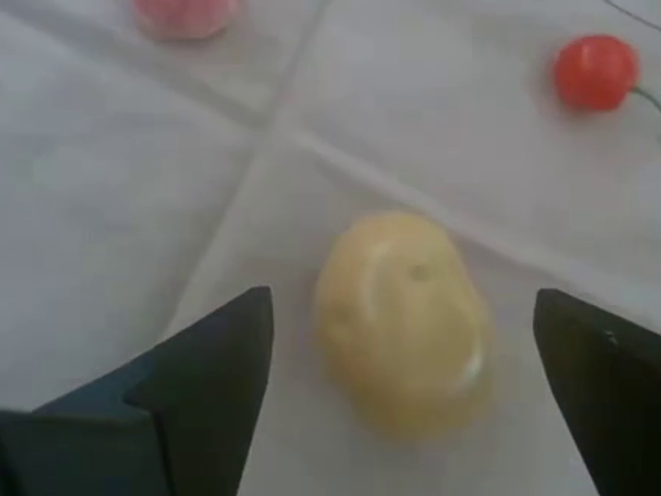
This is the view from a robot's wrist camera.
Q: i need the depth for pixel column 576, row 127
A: 16.7 centimeters from the camera.
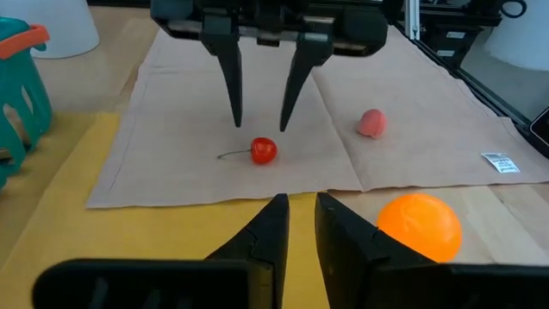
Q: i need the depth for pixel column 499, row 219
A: 24.1 centimeters from the camera.
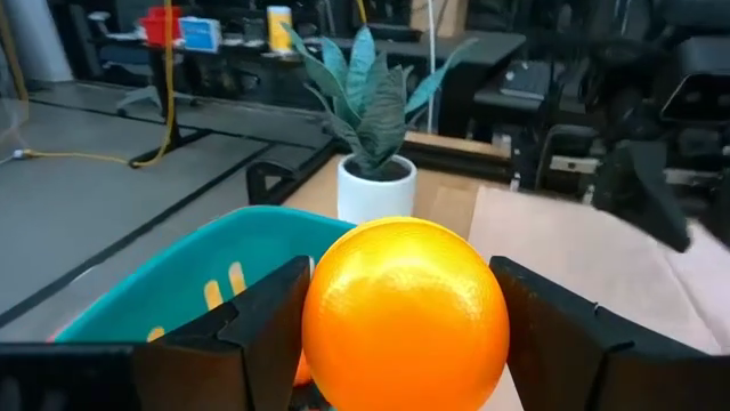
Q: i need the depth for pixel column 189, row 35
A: 185.2 centimeters from the camera.
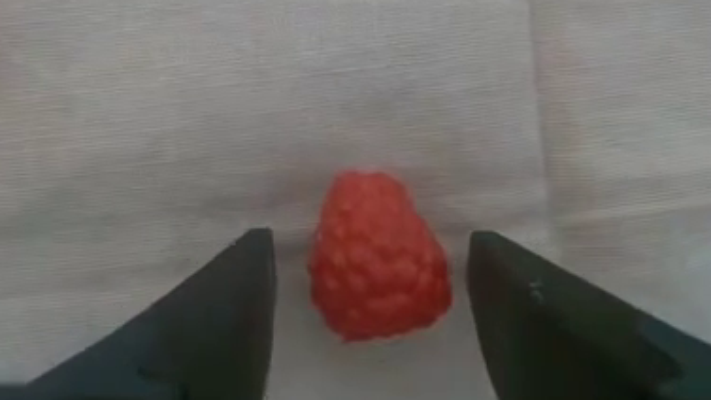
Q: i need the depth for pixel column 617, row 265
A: 11.3 centimeters from the camera.
